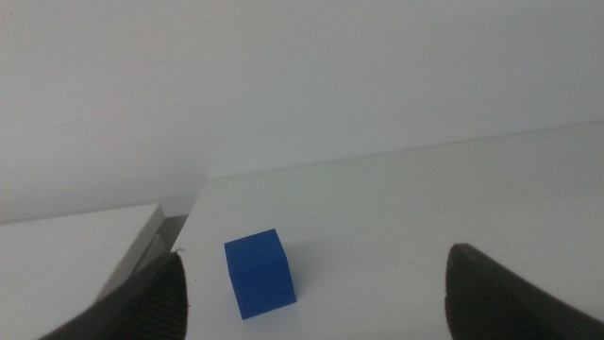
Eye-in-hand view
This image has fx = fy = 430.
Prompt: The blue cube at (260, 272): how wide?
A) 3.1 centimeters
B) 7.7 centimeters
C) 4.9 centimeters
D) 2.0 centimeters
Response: C

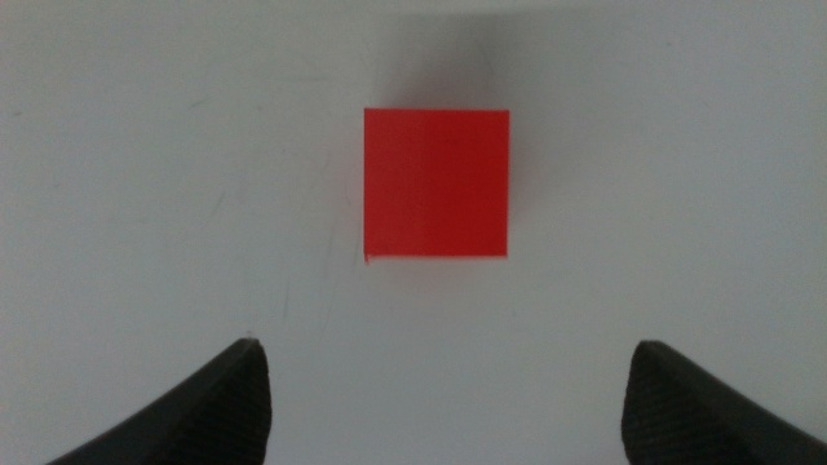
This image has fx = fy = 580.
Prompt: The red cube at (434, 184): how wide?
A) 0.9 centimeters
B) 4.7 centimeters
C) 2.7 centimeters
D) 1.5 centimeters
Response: B

